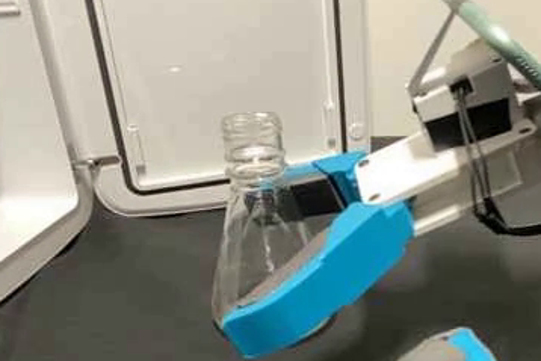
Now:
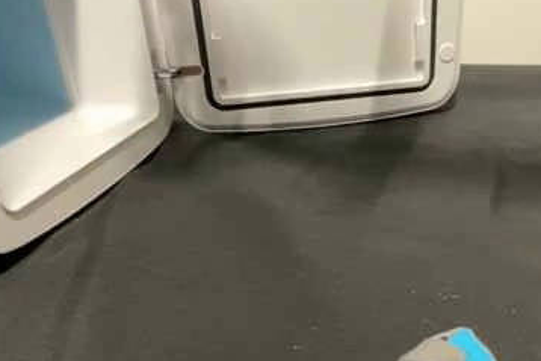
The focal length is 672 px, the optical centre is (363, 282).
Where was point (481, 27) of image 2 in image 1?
[392, 103]
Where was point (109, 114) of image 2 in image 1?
[29, 205]
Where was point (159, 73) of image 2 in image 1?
[77, 164]
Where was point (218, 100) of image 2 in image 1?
[137, 186]
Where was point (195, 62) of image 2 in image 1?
[113, 152]
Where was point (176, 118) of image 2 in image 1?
[95, 205]
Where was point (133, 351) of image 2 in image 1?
out of view
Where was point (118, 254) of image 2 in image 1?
[32, 350]
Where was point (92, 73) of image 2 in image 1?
[10, 168]
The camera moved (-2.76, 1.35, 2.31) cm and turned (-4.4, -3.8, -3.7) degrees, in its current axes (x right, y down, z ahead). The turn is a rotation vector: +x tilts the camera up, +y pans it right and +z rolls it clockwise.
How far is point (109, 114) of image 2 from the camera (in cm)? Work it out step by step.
In image 1: (29, 205)
Lens distortion: too large to triangulate
Estimated depth ≈ 56.7 cm
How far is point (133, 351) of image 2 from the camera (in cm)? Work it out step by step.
In image 1: out of view, so can't triangulate
Estimated depth ≈ 32.1 cm
